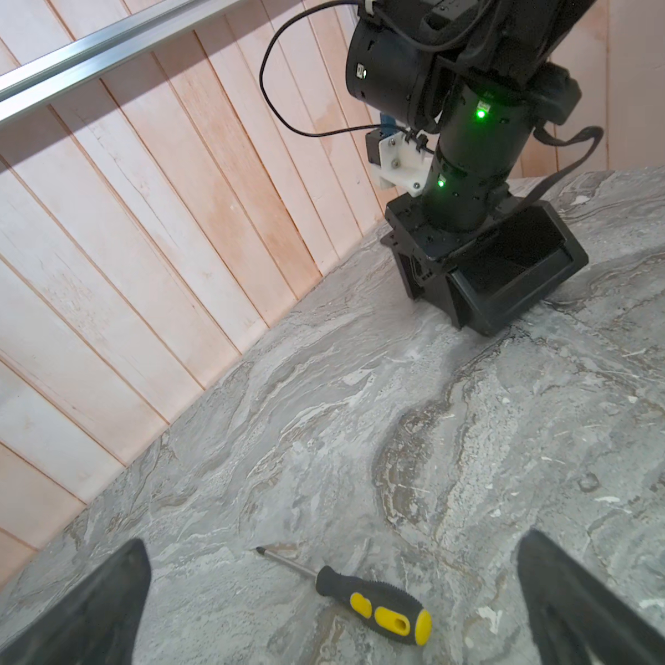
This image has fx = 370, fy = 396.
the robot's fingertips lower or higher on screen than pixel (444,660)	Higher
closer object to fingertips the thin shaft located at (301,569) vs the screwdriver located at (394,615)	The screwdriver
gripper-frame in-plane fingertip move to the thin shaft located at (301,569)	Left: 2.6 cm; down: 18.9 cm
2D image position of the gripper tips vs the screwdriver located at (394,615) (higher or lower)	Higher
